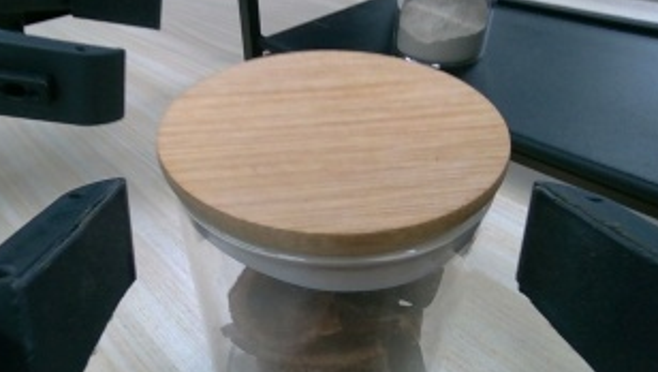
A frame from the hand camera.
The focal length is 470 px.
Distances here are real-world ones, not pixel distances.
Query: Distance, the spot at (432, 246) to the spot at (522, 330)?
Result: Around 106mm
Query: Find a jar and give the pixel.
Result: (332, 234)
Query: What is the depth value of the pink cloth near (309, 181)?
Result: The camera can't see the pink cloth from here.
